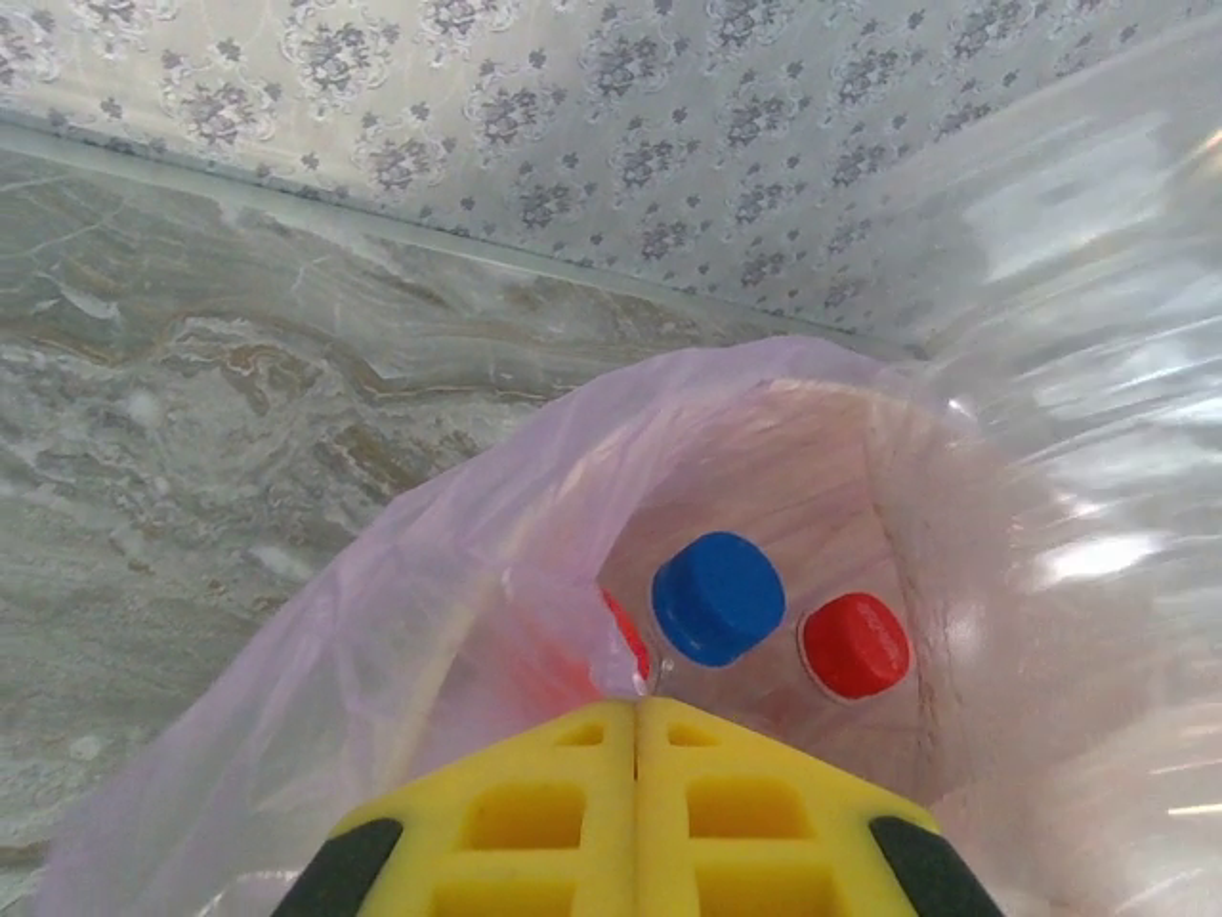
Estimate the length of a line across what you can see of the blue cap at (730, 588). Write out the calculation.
Real size ≈ 3.3 cm
Endpoints: (666, 637), (768, 560)
Apparent size = √((768 − 666)² + (637 − 560)²) = 128 px
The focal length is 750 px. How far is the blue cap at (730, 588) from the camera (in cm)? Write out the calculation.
Depth = focal length × real size ÷ apparent size = 750 × 3.3 ÷ 128 = 19.3 cm
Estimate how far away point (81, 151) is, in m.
0.453
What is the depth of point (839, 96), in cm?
56.3
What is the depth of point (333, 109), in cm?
48.9
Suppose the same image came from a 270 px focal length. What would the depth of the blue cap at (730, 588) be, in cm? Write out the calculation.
Depth = focal length × real size ÷ apparent size = 270 × 3.3 ÷ 128 = 7.0 cm
